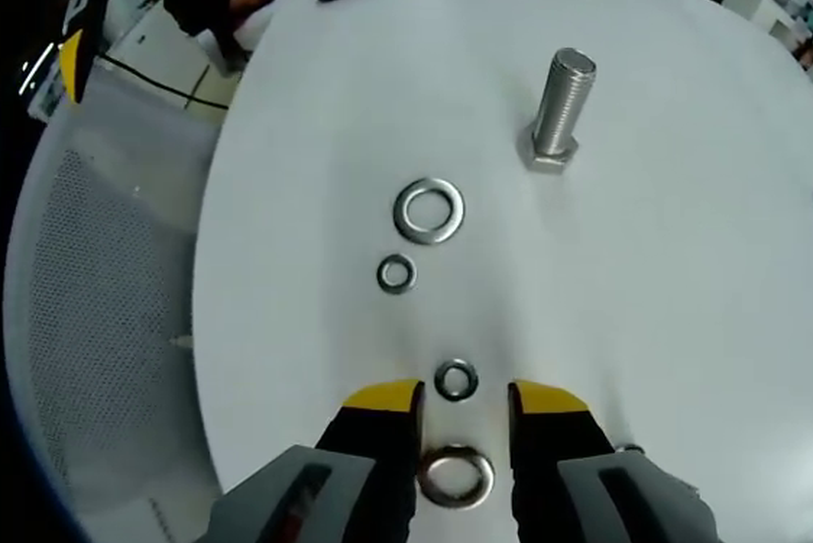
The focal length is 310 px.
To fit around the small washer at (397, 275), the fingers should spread two centimetres.
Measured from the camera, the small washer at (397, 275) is fourteen centimetres away.
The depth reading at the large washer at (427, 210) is fifteen centimetres.
